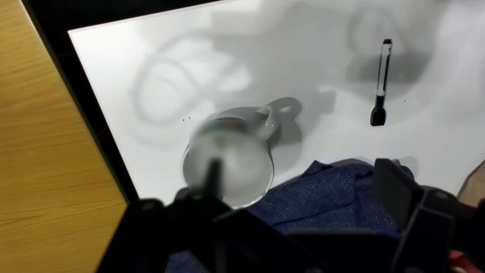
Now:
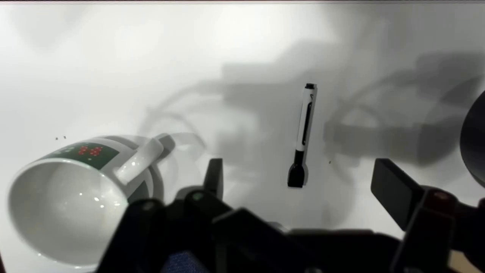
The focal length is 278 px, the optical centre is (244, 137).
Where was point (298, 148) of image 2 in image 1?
[378, 94]
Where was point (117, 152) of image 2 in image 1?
[246, 120]
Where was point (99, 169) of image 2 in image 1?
[246, 133]
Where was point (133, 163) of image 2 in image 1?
[266, 124]
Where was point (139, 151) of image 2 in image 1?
[269, 116]
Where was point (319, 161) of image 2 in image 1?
[397, 101]
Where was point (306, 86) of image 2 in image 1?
[384, 42]
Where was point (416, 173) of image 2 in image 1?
[480, 97]
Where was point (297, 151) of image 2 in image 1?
[378, 96]
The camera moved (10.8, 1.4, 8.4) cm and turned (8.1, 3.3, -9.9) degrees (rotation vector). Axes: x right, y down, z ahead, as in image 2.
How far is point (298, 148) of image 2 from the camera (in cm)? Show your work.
In image 1: (378, 94)
Lens distortion: small
Corrected for the turn = (378, 94) rotated by (-8.1, -3.3, 9.9) degrees = (360, 156)
Shift in x = 360 - 298 = 62 px
Pixels from centre = 360 - 244 = 116 px
Depth = (focal length * move right - pixels from centre * move ahead) / shift = (278 * 10.8 - 116 * 8.4) / 62 = (3002.4 - 974.4) / 62 = 2028 / 62 = 32.7 cm
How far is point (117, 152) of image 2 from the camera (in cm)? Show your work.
In image 1: (246, 120)
Lens distortion: small
Corrected for the turn = (246, 120) rotated by (-8.1, -3.3, 9.9) degrees = (230, 158)
Shift in x = 230 - 117 = 113 px
Pixels from centre = 230 - 244 = -14 px
Depth = (focal length * move right - pixels from centre * move ahead) / shift = (278 * 10.8 - (-14) * 8.4) / 113 = (3002.4 - (-117.6)) / 113 = 3120 / 113 = 27.6 cm
